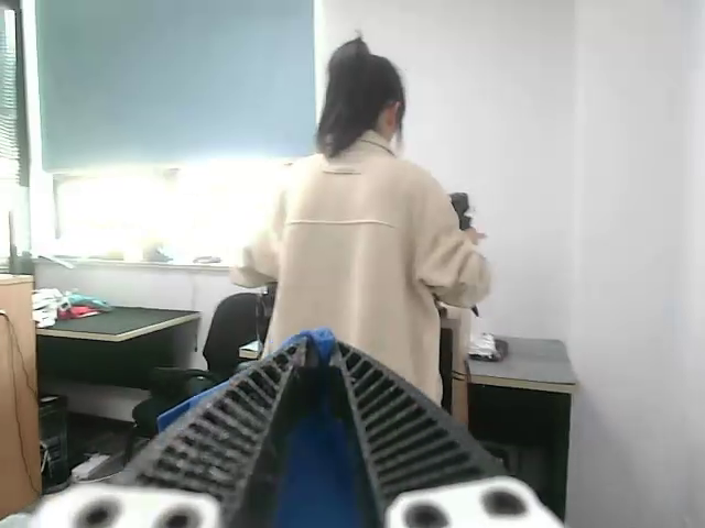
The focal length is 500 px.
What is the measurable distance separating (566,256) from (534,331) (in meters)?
0.29

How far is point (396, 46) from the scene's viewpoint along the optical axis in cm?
191.0

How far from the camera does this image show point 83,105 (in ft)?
8.11

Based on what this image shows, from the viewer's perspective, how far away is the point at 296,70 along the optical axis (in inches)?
81.99

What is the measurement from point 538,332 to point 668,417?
1.487ft

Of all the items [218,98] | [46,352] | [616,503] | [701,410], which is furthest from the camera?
[46,352]

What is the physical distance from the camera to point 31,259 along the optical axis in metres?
2.59

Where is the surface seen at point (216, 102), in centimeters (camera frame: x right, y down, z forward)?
(-57.3, -69.9, 222.3)

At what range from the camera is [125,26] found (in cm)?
234.0

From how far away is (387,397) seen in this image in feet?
0.33

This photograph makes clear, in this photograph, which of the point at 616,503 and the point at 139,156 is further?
the point at 139,156

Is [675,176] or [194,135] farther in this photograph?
[194,135]

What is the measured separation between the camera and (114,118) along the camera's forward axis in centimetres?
241.8

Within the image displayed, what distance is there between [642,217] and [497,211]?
45.7cm

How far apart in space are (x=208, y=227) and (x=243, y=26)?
2.973 feet

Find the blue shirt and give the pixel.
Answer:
(314,463)

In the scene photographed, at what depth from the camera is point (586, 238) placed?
1.65 metres

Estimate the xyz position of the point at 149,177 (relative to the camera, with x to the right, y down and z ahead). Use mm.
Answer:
(-969, -408, 2476)
